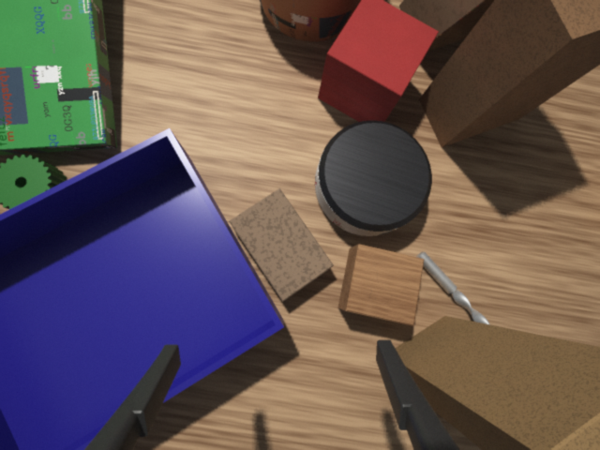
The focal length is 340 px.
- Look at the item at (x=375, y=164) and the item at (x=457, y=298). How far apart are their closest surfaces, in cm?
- approx. 3 centimetres
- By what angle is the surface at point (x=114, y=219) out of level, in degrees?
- approx. 0°
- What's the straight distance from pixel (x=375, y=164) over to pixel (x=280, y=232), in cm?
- approx. 9 centimetres
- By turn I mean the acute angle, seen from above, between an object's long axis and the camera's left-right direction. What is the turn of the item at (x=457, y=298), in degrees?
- approx. 48°
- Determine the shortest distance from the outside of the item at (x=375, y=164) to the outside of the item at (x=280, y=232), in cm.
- approx. 2 centimetres
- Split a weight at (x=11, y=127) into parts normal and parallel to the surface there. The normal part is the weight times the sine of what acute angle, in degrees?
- approx. 78°
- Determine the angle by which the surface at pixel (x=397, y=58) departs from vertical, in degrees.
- approx. 90°
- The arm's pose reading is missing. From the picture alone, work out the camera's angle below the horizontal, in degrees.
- approx. 80°
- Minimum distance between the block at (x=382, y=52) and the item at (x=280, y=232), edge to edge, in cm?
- approx. 9 centimetres
